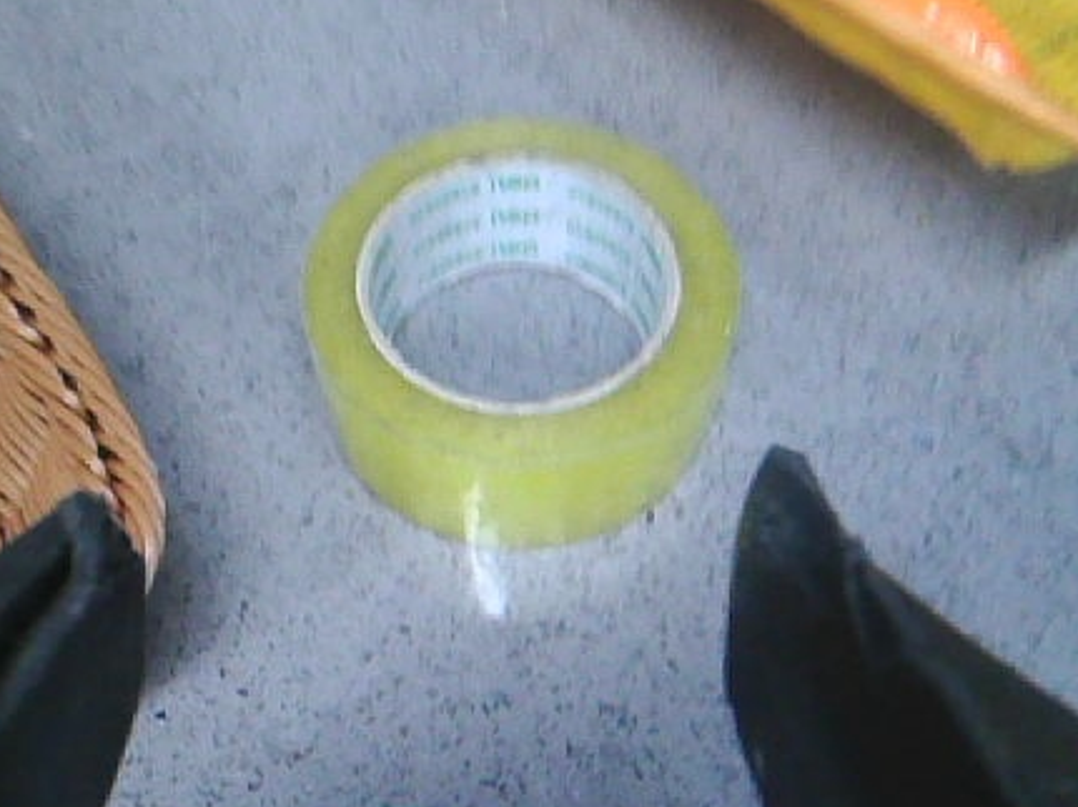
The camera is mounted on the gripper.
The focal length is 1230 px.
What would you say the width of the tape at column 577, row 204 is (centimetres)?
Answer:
I'd say 10.3 cm.
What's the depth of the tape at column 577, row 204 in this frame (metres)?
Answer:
It's roughly 0.342 m from the lens.
